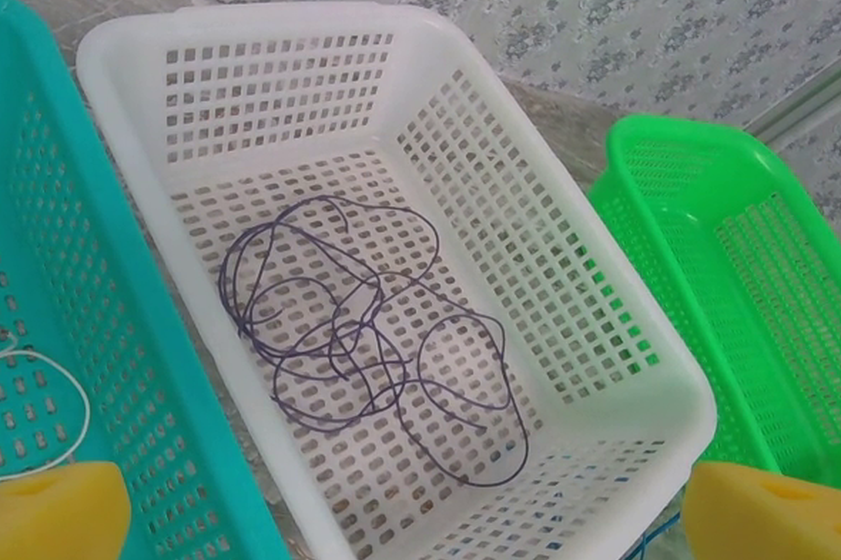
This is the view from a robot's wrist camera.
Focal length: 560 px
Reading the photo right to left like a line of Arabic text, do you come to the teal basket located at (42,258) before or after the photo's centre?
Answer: after
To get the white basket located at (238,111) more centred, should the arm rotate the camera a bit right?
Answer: no
